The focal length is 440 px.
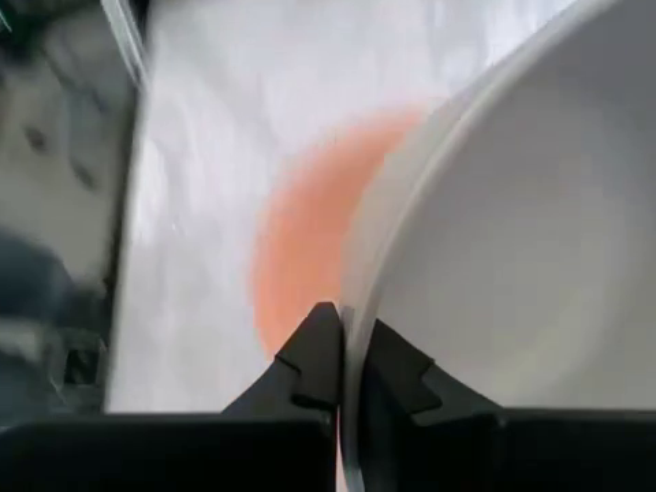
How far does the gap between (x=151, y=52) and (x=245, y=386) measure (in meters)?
0.41

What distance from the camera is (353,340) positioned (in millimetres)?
82

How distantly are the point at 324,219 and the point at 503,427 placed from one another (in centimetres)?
34.7

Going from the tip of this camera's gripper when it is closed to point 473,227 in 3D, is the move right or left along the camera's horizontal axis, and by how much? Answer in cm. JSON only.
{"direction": "right", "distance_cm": 3.7}

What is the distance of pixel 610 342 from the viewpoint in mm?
148

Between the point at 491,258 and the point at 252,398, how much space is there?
0.09m

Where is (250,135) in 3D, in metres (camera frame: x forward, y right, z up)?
(0.434, -0.077, 0.109)

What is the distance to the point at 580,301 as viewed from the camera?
14.7 cm

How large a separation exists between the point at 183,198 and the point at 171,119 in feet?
0.35

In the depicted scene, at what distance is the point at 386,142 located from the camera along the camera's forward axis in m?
0.39

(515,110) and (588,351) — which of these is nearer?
(515,110)

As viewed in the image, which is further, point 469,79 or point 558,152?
point 469,79

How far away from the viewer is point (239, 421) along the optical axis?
36 millimetres

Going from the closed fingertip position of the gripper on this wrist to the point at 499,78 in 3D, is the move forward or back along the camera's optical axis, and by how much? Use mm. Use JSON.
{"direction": "back", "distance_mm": 30}

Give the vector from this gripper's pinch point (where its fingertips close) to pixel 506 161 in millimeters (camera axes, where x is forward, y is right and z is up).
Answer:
(9, 44, 41)

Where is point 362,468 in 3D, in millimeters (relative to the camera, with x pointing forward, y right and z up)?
(81, 6, -41)

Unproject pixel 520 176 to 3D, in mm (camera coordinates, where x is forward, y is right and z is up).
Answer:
(124, 52, 19)

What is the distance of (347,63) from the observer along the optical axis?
1.414 ft

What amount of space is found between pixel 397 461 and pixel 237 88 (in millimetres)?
459

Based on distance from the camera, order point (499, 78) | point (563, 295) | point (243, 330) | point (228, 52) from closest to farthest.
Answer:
point (499, 78) < point (563, 295) < point (243, 330) < point (228, 52)

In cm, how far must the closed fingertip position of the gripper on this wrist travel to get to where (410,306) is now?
2.5

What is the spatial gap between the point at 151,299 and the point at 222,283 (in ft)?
0.25

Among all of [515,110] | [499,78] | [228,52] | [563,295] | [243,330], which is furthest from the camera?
[228,52]

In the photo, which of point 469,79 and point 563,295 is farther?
point 469,79

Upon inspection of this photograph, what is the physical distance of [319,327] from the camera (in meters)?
0.09

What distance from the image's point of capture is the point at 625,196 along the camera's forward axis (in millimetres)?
137

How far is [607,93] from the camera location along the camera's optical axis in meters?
0.12
